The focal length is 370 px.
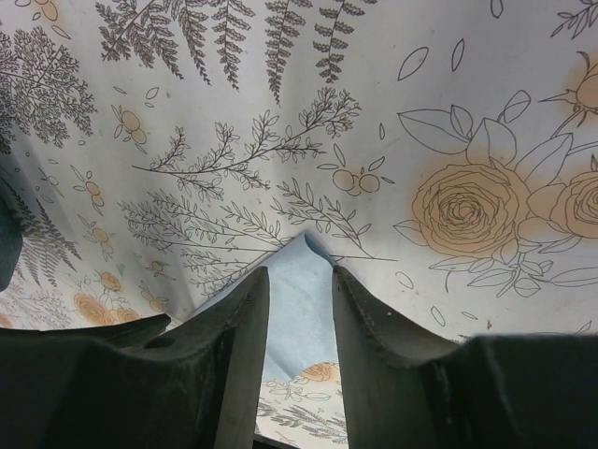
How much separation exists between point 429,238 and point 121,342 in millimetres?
175

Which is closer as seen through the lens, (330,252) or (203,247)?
(330,252)

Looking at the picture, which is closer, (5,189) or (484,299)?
(484,299)

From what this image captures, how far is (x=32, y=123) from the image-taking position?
0.198 meters

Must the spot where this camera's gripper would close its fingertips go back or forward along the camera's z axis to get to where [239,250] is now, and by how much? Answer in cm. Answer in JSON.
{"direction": "forward", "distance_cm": 4.4}

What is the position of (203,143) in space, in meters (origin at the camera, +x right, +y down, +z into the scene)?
(-0.045, -0.038, 0.164)

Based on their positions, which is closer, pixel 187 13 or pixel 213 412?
pixel 213 412

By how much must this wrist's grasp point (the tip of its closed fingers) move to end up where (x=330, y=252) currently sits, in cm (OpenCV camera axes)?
(1.5, -0.8, 2.2)

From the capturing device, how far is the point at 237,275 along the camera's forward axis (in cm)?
20.5

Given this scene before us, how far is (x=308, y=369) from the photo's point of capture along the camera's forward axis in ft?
0.757

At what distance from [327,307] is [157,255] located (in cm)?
10.9

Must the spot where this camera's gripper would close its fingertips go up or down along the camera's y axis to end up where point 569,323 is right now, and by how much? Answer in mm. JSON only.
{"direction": "down", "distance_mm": 19}

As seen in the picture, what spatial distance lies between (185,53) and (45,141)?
0.378 ft

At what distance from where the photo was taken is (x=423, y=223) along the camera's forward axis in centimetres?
14.6

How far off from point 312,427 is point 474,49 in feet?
0.862

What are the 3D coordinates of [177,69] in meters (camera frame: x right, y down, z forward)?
(-0.051, -0.064, 0.148)

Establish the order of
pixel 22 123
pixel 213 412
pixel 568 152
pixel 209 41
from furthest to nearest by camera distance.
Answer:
pixel 22 123 → pixel 209 41 → pixel 568 152 → pixel 213 412

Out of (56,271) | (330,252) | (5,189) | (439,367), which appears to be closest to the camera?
(439,367)

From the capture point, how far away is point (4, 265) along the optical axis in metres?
0.239

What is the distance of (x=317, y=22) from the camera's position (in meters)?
0.120

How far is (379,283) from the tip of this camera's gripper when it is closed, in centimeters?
4.5

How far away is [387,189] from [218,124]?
0.249ft

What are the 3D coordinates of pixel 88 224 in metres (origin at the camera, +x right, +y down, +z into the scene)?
(-0.136, -0.003, 0.230)

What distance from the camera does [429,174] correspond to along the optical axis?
13.5 centimetres

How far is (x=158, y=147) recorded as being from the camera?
17.4cm

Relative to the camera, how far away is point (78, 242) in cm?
24.7

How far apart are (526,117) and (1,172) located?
0.953 ft
